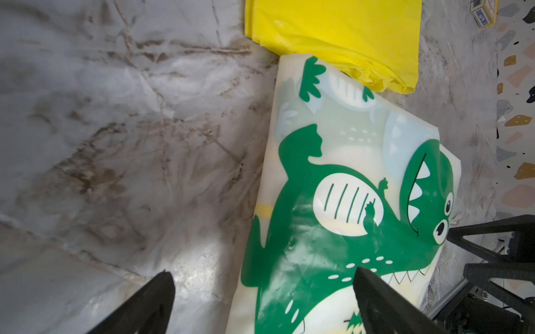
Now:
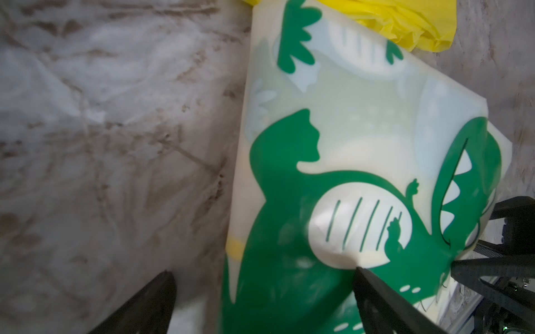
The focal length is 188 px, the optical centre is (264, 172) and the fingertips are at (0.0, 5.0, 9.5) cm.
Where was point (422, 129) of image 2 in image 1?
[388, 144]
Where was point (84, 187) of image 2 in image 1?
[155, 158]
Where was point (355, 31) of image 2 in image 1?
[344, 80]
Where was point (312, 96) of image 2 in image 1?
[318, 117]
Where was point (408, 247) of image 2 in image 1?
[380, 226]
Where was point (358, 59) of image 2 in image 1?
[345, 97]
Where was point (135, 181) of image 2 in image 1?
[186, 159]
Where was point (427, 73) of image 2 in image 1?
[391, 108]
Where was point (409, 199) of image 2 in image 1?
[381, 191]
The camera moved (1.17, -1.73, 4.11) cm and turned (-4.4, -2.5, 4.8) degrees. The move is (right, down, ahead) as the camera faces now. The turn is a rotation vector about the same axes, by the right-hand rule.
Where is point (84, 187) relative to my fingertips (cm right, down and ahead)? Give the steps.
In image 1: (155, 158)
Lens distortion: small
Without the rotation = (155, 158) rotated by (4.4, 2.5, -4.8) degrees = (164, 153)
Disparity in x = 164 - 84 = 80 px
Pixels from centre = 164 - 264 = -100 px
Depth = (focal length · move right - pixels from centre · move ahead) / disparity = (188 · 1.17 - (-100) · 4.11) / 80 = (219.96 - (-411)) / 80 = 630.96 / 80 = 7.9 cm
Right of the camera = (x - centre x) · depth / focal length = (84 - 264) · 7.9 / 188 = -7.6 cm
Down from the camera = (y - centre y) · depth / focal length = (187 - 172) · 7.9 / 188 = 0.6 cm
Offset = (right, down, depth) - fingertips = (-7.6, 0.6, 7.9) - (0.0, 5.0, 9.5) = (-7.6, -4.4, -1.6) cm
Between the fingers? no
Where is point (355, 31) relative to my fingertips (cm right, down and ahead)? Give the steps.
In image 1: (344, 80)
Lens distortion: small, but non-square pixels can throw off triangulation
Depth ≈ 8.8 cm
Right of the camera ≈ 4.3 cm
Down from the camera ≈ -6.2 cm
Offset = (right, down, depth) - fingertips = (4.3, -6.2, 8.8) - (0.0, 5.0, 9.5) = (4.3, -11.2, -0.7) cm
Between the fingers? no
